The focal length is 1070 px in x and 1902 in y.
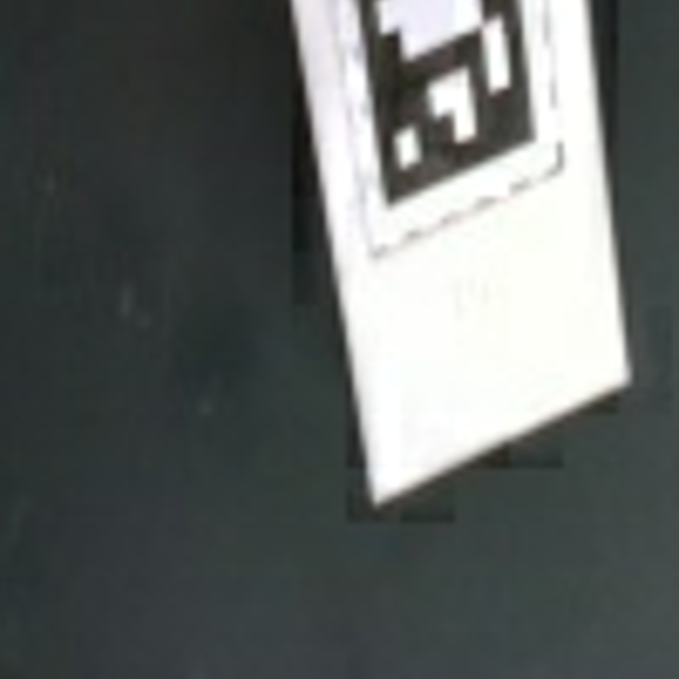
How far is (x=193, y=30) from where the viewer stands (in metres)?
0.165

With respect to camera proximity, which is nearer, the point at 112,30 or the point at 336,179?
the point at 336,179

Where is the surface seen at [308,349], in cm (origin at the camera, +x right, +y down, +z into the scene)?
(-0.5, 0.1, 17.6)

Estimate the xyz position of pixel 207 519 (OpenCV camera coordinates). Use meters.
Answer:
(-0.022, 0.017, 0.181)

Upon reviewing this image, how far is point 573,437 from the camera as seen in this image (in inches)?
7.12

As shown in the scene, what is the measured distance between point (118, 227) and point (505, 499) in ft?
0.226

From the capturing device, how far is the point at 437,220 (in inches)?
5.31

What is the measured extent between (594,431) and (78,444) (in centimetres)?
8.5

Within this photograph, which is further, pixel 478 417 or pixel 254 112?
pixel 254 112

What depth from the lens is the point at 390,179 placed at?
0.134 meters

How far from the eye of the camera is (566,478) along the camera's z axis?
18.2 cm

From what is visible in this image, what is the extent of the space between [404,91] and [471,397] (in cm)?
2.3

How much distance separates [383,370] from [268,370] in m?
0.045

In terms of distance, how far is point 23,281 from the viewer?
6.76 inches

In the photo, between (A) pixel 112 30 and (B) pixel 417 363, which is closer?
(B) pixel 417 363

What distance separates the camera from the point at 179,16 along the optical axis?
0.165 meters

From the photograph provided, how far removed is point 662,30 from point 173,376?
0.278ft

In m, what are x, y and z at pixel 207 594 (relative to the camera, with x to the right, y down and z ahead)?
(-0.022, 0.024, 0.183)

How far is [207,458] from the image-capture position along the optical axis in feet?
0.587

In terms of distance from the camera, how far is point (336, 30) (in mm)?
131

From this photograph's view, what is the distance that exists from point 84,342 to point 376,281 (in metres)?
0.060
